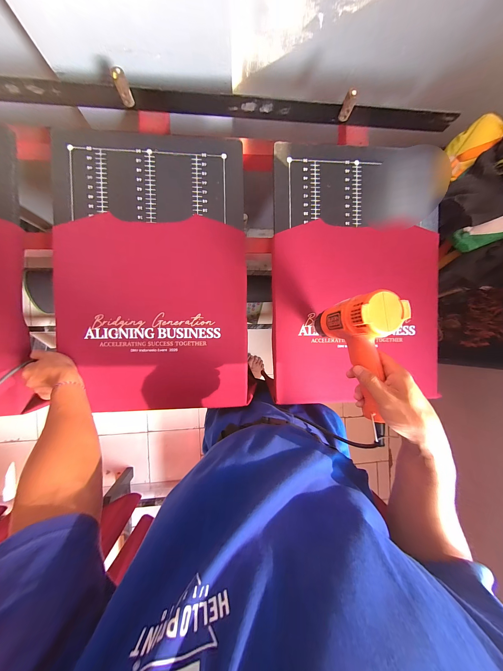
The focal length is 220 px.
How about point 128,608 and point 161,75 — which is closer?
point 128,608

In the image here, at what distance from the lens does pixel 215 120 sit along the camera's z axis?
1.898 ft

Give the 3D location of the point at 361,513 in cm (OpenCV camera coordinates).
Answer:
(12.7, 20.4, 25.7)

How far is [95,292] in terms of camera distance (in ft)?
1.592

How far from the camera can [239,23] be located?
1.519 feet

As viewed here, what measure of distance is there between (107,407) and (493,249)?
3.248ft

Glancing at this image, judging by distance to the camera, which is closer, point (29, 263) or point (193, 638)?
point (193, 638)

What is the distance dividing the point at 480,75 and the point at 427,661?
1136 millimetres

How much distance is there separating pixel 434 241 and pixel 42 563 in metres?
0.842

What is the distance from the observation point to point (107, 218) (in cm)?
48.4

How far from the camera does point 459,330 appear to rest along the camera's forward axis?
43.17 inches

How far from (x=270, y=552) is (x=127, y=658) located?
0.117m

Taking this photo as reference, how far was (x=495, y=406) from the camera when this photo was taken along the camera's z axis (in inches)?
42.67

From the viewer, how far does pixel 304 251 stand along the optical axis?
20.51 inches

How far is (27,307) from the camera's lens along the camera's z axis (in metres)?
1.376

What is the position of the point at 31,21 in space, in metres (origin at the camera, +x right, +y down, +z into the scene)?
(-0.392, -0.559, 0.399)

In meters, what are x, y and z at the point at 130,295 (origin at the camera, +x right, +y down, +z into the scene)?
(-0.270, -0.090, 0.500)

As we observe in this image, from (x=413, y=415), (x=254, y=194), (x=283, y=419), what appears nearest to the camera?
(x=413, y=415)

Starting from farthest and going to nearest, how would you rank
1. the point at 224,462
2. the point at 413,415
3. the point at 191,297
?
the point at 191,297 > the point at 224,462 > the point at 413,415

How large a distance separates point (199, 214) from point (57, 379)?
0.441 m

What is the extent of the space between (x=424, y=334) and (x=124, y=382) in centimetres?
72.0

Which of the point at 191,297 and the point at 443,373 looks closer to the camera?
the point at 191,297

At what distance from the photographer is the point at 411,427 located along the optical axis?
0.897 ft
